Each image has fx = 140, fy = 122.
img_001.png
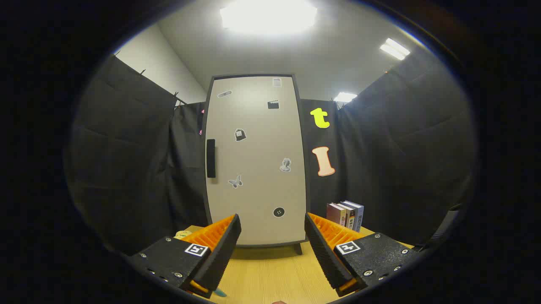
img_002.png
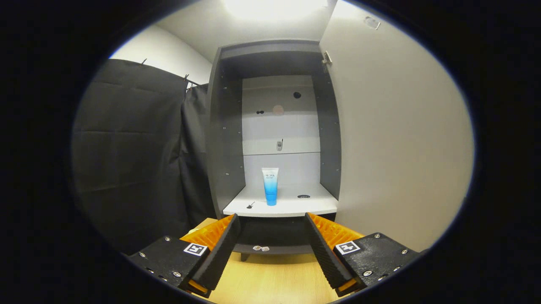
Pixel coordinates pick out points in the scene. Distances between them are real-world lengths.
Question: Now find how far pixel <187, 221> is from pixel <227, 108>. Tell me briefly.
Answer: About 0.986 meters.

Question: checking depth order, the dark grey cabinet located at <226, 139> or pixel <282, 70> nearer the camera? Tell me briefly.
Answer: The dark grey cabinet located at <226, 139>, I think.

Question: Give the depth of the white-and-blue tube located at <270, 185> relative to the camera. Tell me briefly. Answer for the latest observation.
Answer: Its depth is about 0.396 meters.

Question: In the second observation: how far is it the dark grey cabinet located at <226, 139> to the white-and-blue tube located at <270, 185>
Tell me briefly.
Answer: roughly 0.219 meters

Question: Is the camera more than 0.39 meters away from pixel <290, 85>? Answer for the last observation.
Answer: yes

